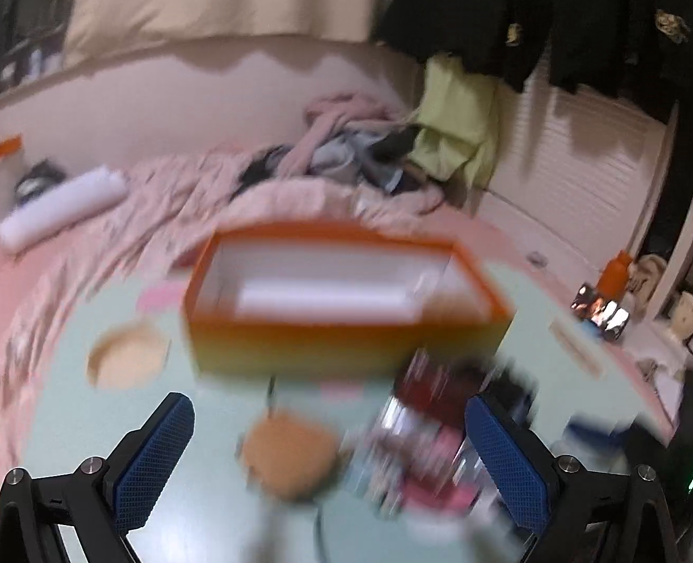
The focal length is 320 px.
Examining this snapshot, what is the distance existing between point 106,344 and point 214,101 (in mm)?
1129

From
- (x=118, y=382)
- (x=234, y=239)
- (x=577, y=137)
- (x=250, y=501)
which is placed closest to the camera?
(x=250, y=501)

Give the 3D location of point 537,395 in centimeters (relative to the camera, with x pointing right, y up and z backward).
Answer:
(18.4, -10.6, -25.8)

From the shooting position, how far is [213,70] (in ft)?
3.164

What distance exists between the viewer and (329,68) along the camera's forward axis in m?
1.136

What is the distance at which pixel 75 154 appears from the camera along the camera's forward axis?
850mm

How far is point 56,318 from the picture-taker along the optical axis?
0.388 metres

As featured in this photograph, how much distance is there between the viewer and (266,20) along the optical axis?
3.024 ft

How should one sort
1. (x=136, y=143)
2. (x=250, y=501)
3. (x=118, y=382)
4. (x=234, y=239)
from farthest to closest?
(x=136, y=143), (x=234, y=239), (x=118, y=382), (x=250, y=501)

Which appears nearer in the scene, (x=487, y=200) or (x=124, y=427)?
(x=124, y=427)

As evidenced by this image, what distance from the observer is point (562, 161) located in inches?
31.51

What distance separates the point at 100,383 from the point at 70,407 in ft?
0.115

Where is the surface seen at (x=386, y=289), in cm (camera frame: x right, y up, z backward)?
(4.4, -0.8, -35.3)

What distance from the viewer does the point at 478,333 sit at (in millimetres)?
231

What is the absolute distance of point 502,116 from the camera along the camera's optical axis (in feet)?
3.072

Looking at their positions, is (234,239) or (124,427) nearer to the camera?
(124,427)

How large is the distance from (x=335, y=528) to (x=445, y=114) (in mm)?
1169

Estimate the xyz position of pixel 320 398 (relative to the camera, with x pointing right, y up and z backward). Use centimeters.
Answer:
(-1.8, -8.5, -22.4)

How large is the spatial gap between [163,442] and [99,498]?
1.31 inches

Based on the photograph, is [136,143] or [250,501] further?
[136,143]

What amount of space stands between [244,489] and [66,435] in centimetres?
14.4

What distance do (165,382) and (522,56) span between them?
107.5cm

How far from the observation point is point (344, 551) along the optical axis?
0.432 ft
